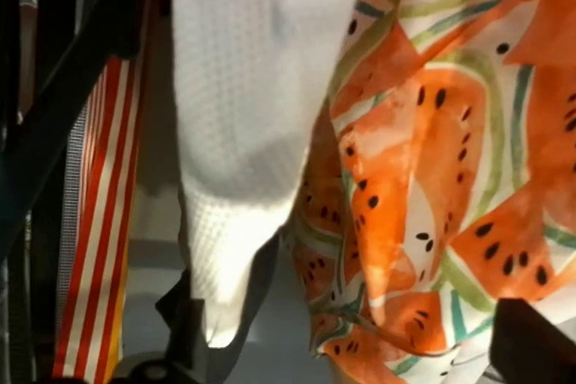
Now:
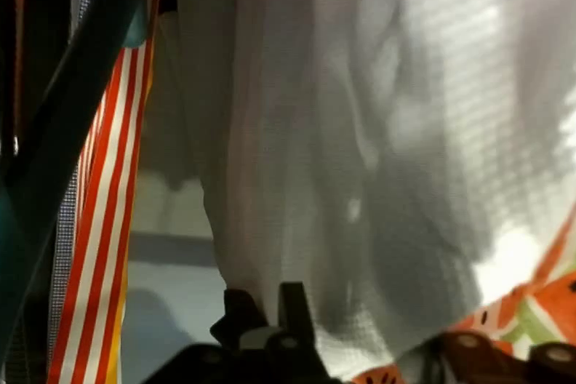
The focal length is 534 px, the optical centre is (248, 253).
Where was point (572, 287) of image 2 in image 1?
[477, 233]
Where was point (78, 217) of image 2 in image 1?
[80, 210]
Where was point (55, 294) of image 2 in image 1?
[61, 279]
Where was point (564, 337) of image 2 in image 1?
[474, 277]
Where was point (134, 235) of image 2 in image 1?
[143, 243]
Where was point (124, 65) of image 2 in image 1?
[120, 77]
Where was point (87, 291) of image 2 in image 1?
[90, 278]
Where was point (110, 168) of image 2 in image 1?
[110, 168]
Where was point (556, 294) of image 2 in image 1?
[467, 241]
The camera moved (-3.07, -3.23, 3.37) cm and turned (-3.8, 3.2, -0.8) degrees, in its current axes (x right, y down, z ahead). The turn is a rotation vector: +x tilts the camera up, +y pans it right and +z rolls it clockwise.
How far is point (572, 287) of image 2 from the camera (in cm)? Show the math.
Match in image 1: (477, 233)
Lens distortion: small
With the camera's turn undone = (477, 233) rotated by (3.8, -3.2, 0.8) degrees = (444, 201)
Shift in x = 444 - 572 = -128 px
Pixels from centre = 444 - 248 = 196 px
Depth = (focal length * move right - pixels from centre * move ahead) / shift = (534 * (-3.07) - 196 * 3.37) / (-128) = (-1639.38 - 660.52) / (-128) = -2299.9 / (-128) = 18.0 cm
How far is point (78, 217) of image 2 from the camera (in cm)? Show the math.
Match in image 1: (80, 210)
Lens distortion: small
With the camera's turn undone = (80, 210) rotated by (3.8, -3.2, 0.8) degrees = (46, 170)
Shift in y = 170 - 217 = -47 px
Pixels from centre = 170 - 253 = -83 px
Depth = (focal length * move down - pixels from centre * move ahead) / shift = (534 * (-3.23) - (-83) * 3.37) / (-47) = (-1724.82 - (-279.71)) / (-47) = -1445.11 / (-47) = 30.7 cm
